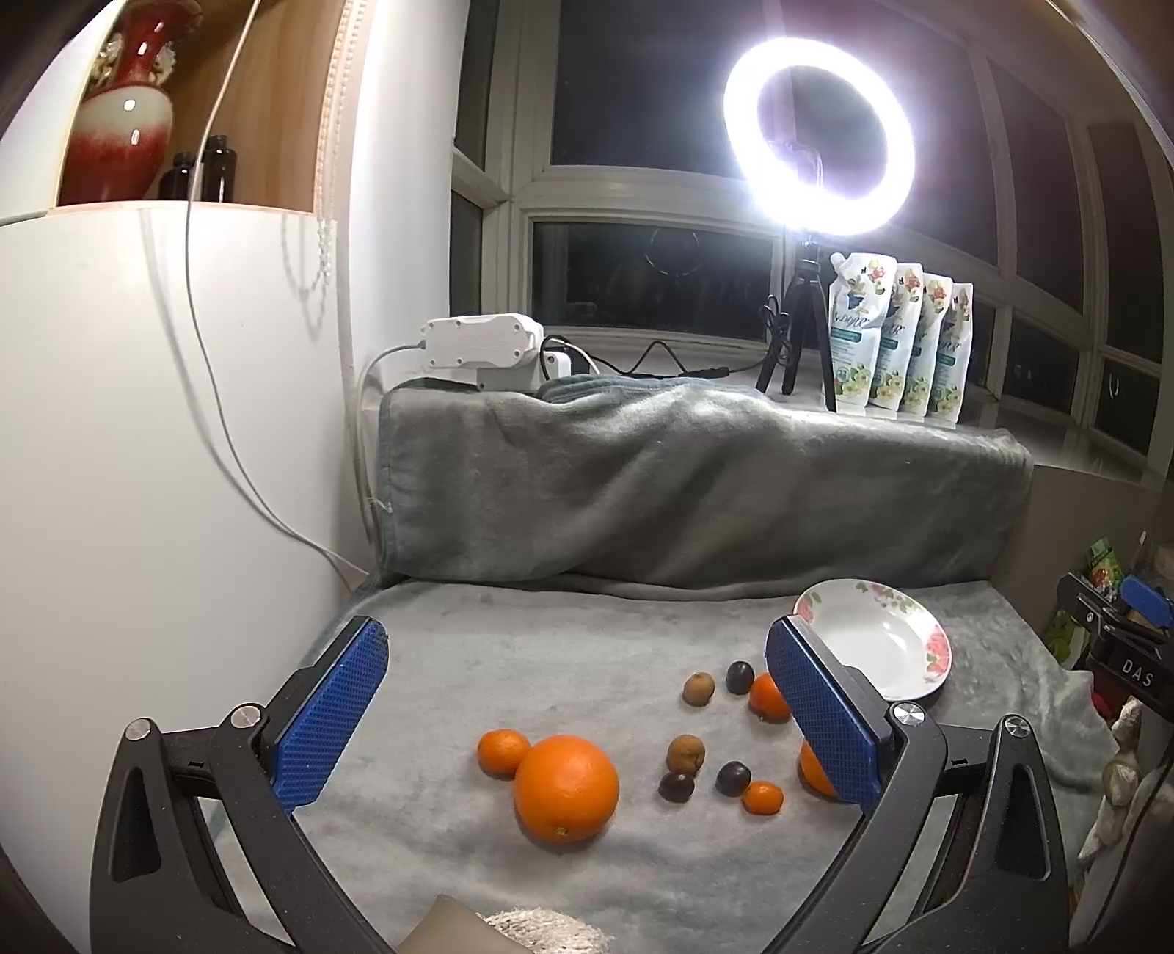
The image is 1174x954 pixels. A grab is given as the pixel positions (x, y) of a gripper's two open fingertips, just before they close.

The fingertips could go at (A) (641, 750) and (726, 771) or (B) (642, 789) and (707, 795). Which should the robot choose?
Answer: B

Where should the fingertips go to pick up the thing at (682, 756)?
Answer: [[643, 790], [712, 746]]

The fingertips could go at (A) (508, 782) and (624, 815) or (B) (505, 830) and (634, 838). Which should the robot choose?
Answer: A

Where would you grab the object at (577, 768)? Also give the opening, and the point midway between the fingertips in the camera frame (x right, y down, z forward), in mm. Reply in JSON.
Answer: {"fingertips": [[499, 793], [635, 795]], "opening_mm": 85, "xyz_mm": [-7, 191, 233]}

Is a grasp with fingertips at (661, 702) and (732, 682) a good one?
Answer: No

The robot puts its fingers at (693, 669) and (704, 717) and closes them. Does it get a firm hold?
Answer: Yes

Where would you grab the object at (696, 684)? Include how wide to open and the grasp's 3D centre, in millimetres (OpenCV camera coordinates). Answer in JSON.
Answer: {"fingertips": [[672, 685], [724, 699]], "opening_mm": 46, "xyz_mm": [98, 167, 333]}

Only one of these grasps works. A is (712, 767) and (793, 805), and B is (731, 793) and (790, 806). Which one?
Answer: A

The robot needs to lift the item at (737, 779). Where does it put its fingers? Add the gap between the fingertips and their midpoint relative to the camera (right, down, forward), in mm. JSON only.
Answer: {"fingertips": [[727, 813], [767, 773]], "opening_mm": 46, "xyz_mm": [116, 209, 242]}

